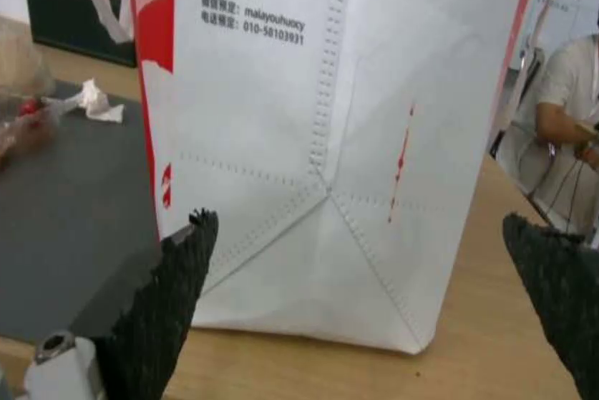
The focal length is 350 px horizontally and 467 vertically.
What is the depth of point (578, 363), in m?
0.092
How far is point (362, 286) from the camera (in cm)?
23.9
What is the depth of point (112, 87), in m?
0.609
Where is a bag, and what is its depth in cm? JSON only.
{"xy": [319, 100], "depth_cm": 20.5}
